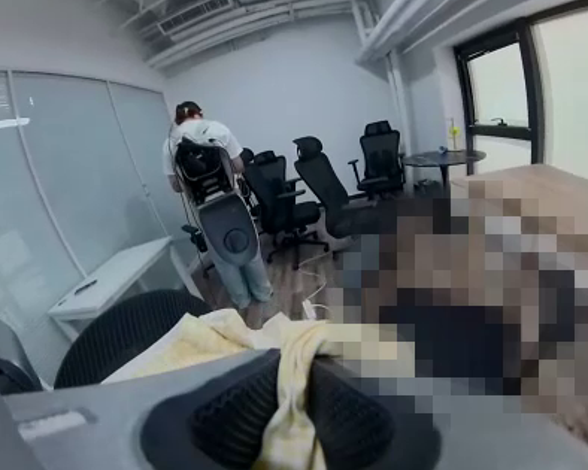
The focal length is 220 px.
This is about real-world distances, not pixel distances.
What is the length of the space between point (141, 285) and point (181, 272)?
1.934 feet

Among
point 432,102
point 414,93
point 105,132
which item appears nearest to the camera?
point 105,132

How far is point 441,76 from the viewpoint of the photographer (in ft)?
6.371

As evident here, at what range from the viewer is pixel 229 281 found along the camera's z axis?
1.796m

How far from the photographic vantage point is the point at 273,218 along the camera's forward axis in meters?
2.271

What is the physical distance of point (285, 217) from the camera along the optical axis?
2145 millimetres

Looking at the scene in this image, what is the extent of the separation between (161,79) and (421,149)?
160.76 inches

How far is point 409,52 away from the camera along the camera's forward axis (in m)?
2.314

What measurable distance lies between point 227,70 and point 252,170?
204.6 centimetres

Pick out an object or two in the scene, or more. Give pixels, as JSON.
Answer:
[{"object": "garment", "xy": [285, 461]}, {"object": "person", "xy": [203, 132]}]

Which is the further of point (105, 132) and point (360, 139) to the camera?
point (360, 139)

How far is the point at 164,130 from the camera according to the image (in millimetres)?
2847

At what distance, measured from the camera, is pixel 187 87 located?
296.7 centimetres

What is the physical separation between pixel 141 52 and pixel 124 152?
1.795 m

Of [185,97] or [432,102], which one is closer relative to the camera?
[432,102]

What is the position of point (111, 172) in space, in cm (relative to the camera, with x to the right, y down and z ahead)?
(-181.7, -63.8, 183.5)

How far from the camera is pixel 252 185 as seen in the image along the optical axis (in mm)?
2160

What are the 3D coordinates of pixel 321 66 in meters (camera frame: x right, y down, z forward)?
(0.411, -2.470, 2.856)
